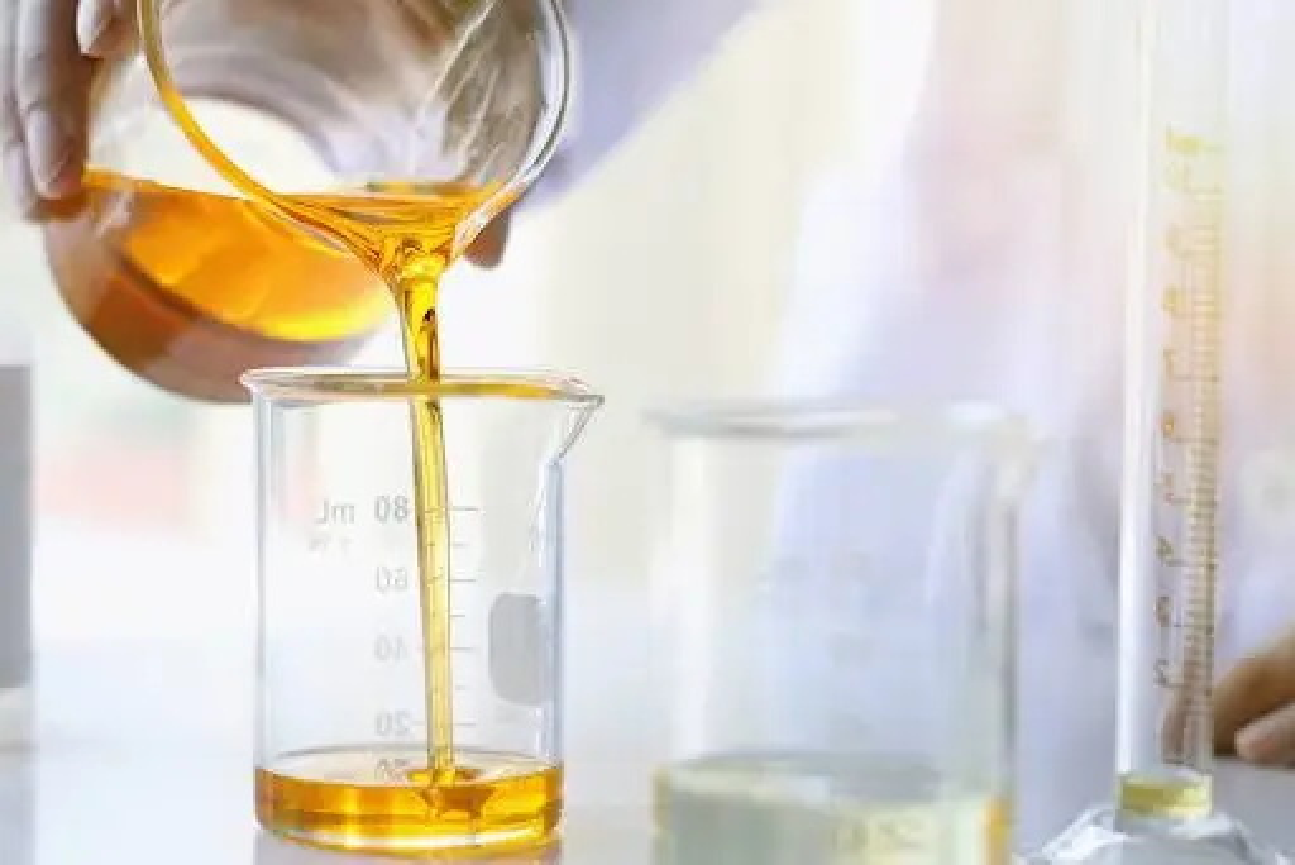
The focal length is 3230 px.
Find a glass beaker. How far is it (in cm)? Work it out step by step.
Location: (405, 628)
Edges: (405, 851), (411, 380)
Span in pixels = √((411 - 405)² + (851 - 380)²) = 471 px
Real span ≈ 7.2 cm
Depth = focal length · real span / span in pixels = 3230 · 7.2 / 471 = 49.4 cm
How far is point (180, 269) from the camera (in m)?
0.582
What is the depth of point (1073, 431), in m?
0.584
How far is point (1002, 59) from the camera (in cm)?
58.3
